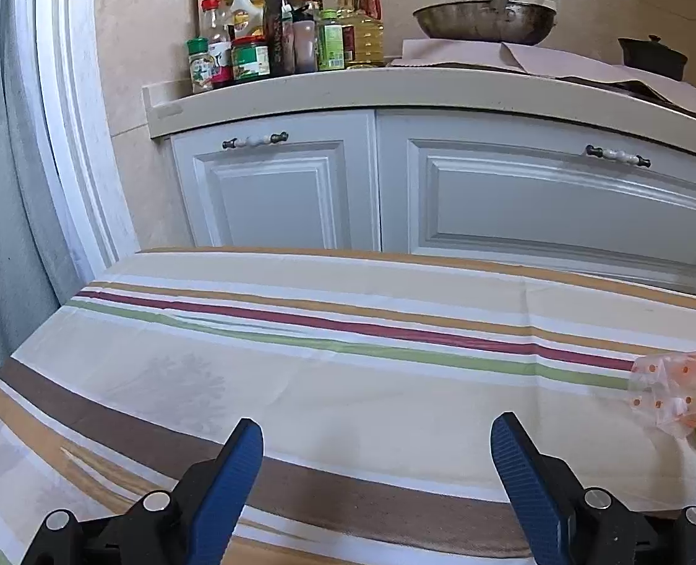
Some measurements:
Relative to the surface at [639, 307], the surface at [166, 199] is further back by 42 centimeters.
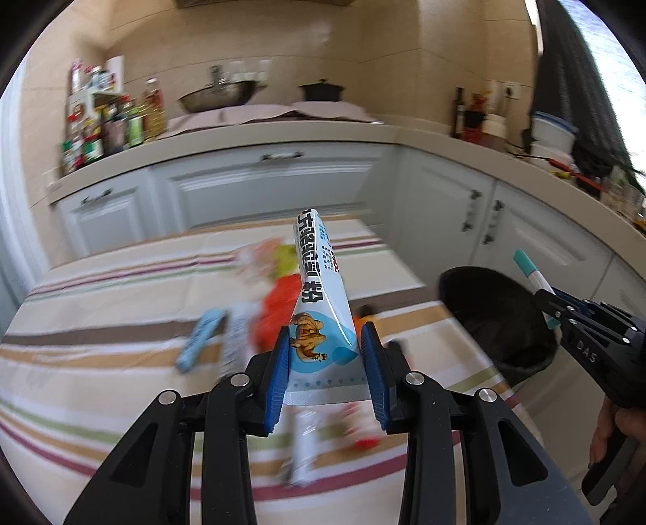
Relative to the surface at [306, 360], the surface at [424, 142] is further back by 53 centimeters.
